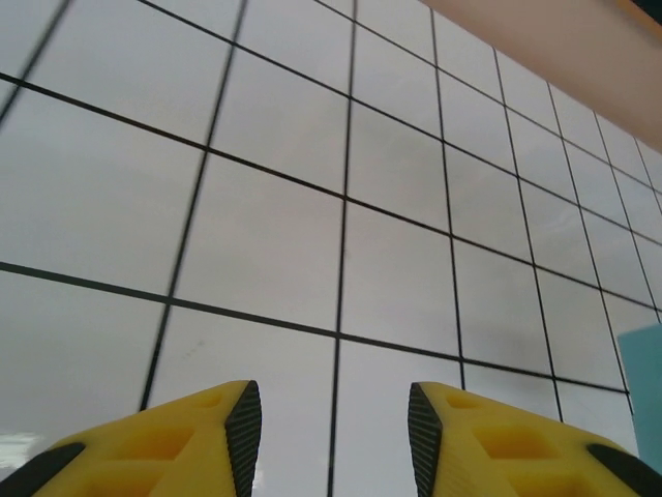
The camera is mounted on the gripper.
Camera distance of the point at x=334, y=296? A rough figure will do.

26 centimetres

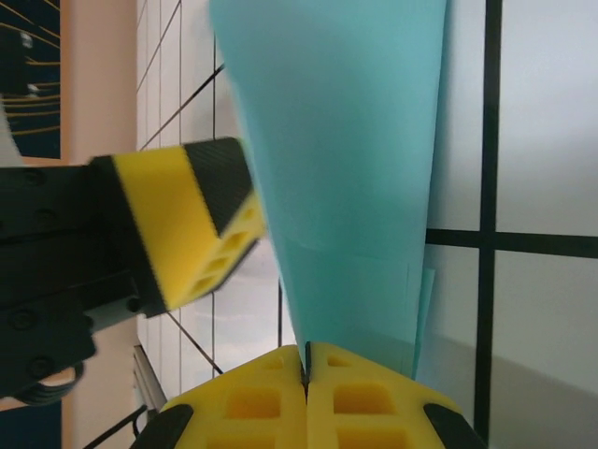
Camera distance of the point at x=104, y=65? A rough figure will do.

61 centimetres

